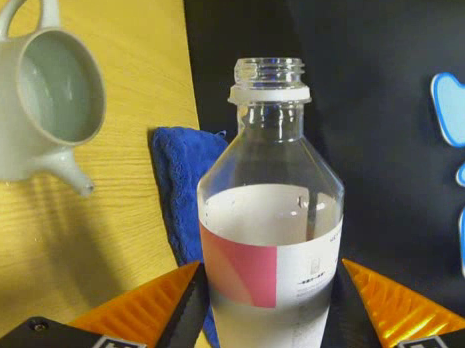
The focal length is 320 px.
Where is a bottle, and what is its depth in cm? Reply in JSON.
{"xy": [272, 232], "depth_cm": 9.8}
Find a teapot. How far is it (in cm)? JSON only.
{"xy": [19, 109], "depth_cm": 9.0}
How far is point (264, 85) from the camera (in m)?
0.106
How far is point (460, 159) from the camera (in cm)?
40.0
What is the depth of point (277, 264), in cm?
9.9
